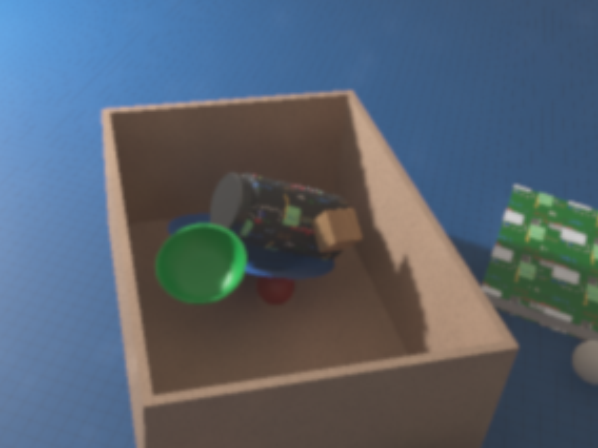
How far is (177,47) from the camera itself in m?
1.320

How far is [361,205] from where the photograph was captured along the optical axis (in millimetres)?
925

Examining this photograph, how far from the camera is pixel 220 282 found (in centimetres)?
77.2

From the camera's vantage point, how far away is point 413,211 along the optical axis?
784mm

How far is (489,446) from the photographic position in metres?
0.775

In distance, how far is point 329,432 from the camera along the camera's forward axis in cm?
64.9

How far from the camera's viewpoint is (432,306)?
770 mm

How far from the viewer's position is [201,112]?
2.880 ft

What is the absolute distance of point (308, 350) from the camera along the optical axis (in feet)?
2.741

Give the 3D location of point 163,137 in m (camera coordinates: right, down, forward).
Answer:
(-0.159, -0.101, 0.886)

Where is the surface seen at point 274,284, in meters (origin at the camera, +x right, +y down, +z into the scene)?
(-0.027, 0.065, 0.850)
